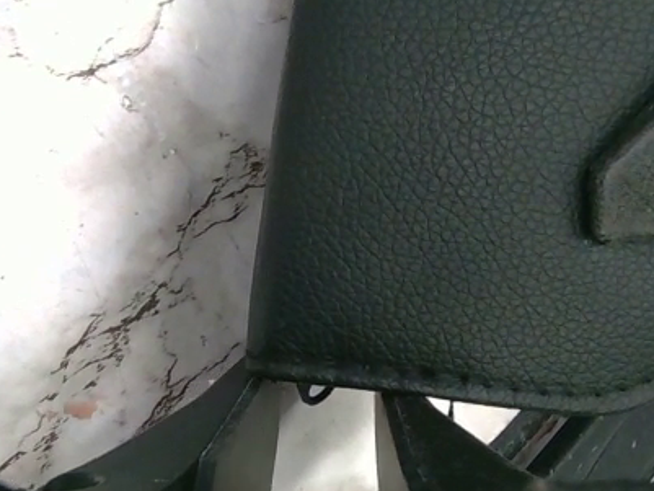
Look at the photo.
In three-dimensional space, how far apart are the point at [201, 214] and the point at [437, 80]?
6.5 cm.
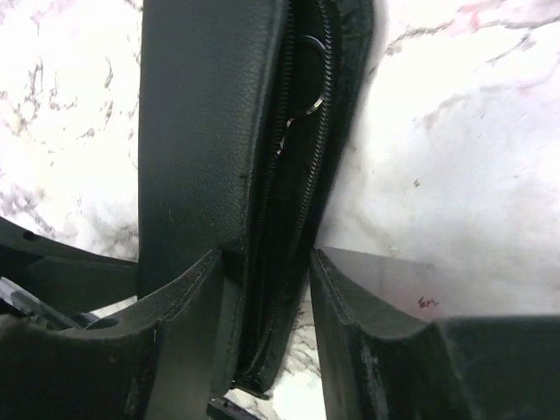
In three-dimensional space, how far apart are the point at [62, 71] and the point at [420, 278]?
27.7 cm.
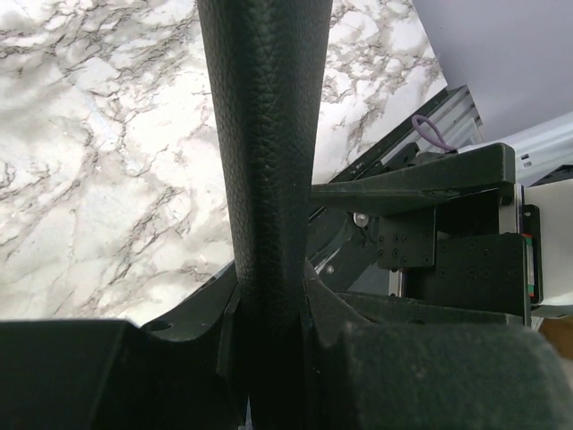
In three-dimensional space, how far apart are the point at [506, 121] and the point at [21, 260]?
82.2 cm.
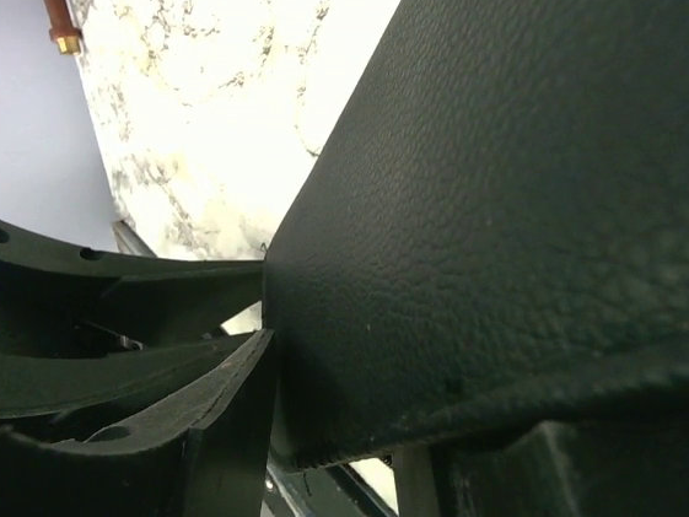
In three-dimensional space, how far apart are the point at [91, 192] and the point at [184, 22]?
48.8 cm.
